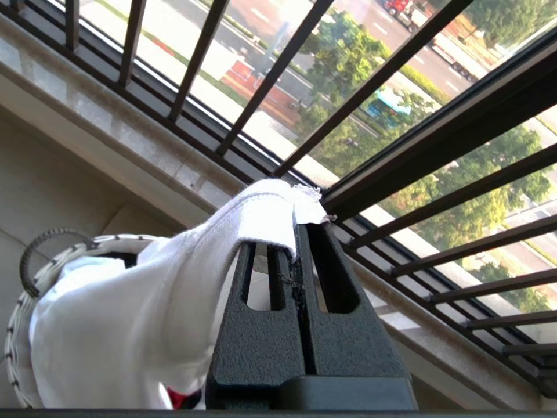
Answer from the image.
The point at x=221, y=166 is it farther from camera than the point at x=472, y=301? Answer in JSON. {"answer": false}
Which is farther out, the point at x=117, y=221 or the point at x=498, y=74? Answer in JSON. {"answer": "point at x=117, y=221"}
How much extra distance from the camera does the point at x=539, y=181 have compared with the point at x=518, y=29? Give it in centimetres. No need to be exact. Answer in JSON. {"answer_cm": 14}
Length of the straight line joining the point at x=498, y=74 and the point at x=221, y=166? Give it in centimetres. No need to be exact. Answer in JSON. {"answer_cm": 44}
